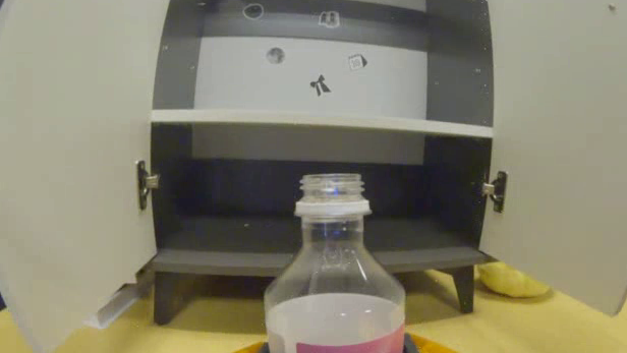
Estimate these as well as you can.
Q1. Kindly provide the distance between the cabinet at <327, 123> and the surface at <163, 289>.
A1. ~14.1 inches

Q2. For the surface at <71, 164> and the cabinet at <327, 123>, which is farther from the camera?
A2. the cabinet at <327, 123>

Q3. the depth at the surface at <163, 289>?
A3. ~16.7 inches

